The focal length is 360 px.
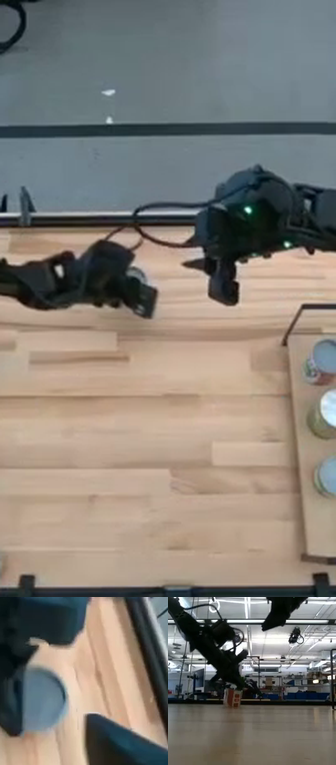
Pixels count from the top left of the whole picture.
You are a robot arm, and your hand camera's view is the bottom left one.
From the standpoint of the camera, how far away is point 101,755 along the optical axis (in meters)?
0.097

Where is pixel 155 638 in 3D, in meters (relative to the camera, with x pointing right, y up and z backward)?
(0.090, 0.057, -0.502)

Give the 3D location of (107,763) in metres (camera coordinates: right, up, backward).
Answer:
(0.005, -0.020, -0.092)

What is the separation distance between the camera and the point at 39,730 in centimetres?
38.4

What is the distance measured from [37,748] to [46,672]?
85 millimetres

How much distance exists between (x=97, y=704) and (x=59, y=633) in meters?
0.201

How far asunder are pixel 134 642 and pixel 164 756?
1.418 ft

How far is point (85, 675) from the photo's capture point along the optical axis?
45.6 centimetres

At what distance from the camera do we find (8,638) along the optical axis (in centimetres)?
26.1

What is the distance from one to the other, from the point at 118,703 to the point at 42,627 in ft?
0.725

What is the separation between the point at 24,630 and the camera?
0.845 ft

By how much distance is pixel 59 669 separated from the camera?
44.7 centimetres

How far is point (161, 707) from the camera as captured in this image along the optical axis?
46.8 cm

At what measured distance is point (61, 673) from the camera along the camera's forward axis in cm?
44.6

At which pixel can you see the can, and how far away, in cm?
[42, 698], 38.6 cm
